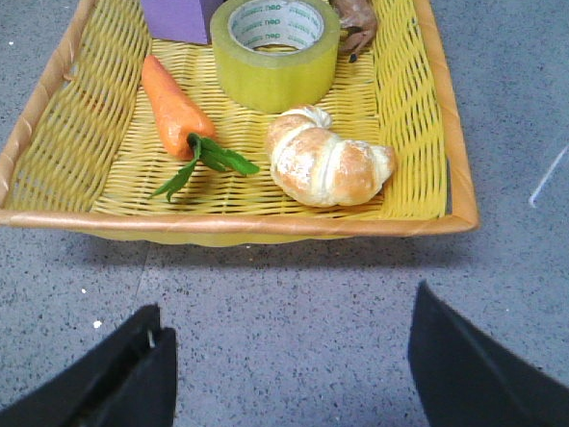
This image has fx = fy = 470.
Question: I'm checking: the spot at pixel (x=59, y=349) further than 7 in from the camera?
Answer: yes

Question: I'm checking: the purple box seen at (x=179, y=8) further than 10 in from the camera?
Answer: yes

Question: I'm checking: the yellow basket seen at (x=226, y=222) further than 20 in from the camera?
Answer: no

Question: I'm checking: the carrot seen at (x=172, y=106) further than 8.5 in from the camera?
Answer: yes

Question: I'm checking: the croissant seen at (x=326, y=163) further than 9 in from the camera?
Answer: yes

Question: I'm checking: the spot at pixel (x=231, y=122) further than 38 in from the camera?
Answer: no

